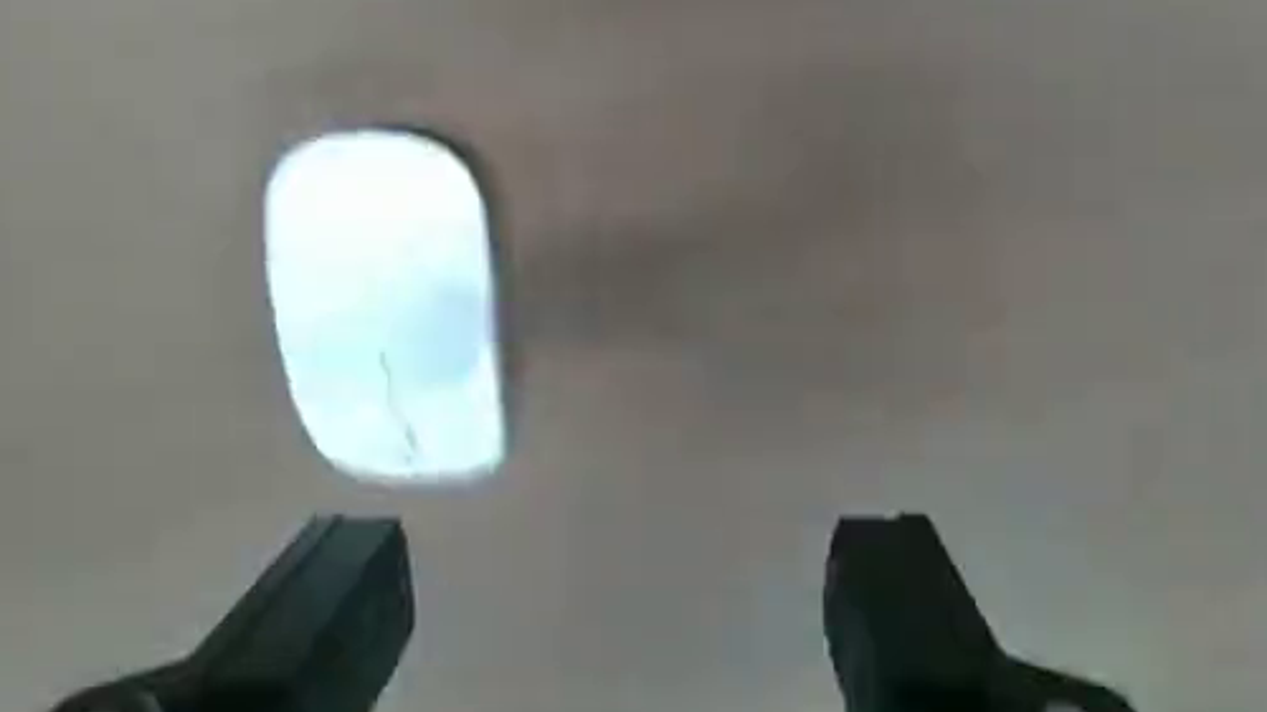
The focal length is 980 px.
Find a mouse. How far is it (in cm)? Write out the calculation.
Location: (381, 257)
Edge pixels: (271, 314), (494, 299)
Size in the image = sqrt((494 - 271)^2 + (314 - 299)^2) = 224 px
Real size ≈ 6.3 cm
Distance from the camera = focal length * real size / size in the image = 980 * 6.3 / 224 = 27.6 cm
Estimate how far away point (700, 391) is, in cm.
29.6
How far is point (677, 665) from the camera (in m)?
0.349
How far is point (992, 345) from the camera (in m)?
0.290
